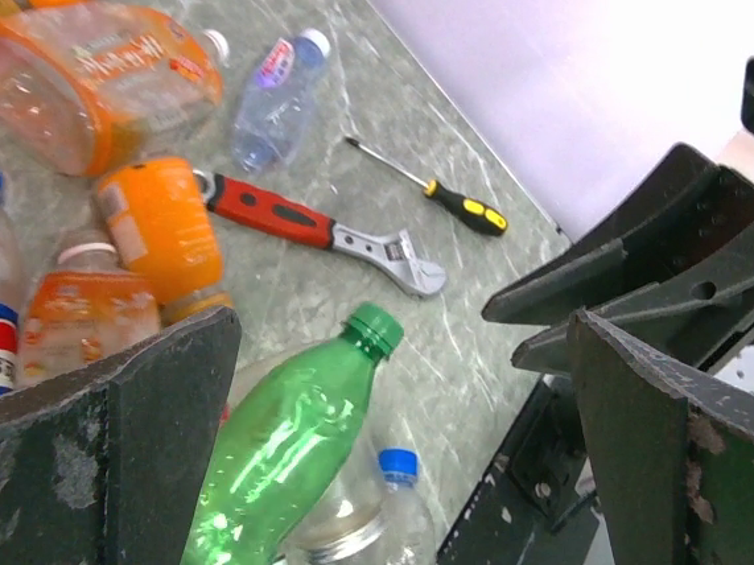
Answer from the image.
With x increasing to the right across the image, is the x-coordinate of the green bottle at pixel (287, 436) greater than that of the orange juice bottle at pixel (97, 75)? Yes.
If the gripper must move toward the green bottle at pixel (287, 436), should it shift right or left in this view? Left.
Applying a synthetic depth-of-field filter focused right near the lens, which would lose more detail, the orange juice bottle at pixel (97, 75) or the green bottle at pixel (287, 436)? The orange juice bottle.
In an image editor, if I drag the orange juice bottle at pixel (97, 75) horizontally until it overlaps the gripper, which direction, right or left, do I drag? Right.
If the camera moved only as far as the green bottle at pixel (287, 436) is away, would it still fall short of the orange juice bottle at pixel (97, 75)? Yes.
